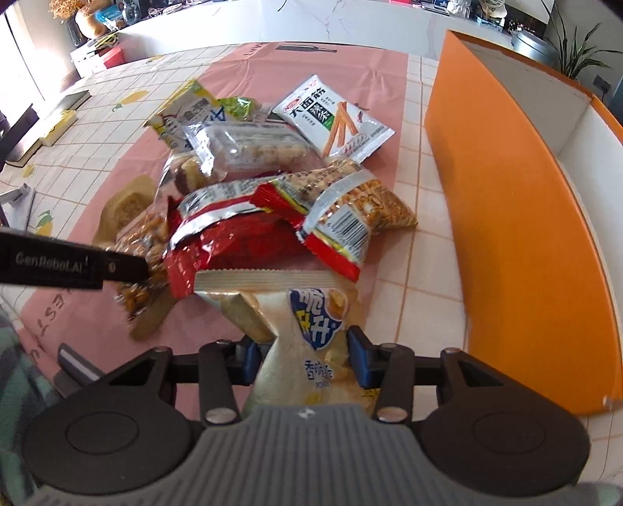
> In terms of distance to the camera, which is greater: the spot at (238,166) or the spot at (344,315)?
spot at (238,166)
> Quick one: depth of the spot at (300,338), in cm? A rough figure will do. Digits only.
10
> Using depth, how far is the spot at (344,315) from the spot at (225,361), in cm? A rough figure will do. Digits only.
5
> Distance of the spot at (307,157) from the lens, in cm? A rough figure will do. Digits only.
25
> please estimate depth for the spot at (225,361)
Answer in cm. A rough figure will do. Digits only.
9
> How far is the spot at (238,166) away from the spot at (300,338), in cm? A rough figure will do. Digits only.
15
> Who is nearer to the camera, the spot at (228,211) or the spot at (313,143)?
spot at (228,211)
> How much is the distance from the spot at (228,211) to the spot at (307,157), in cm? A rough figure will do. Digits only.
10
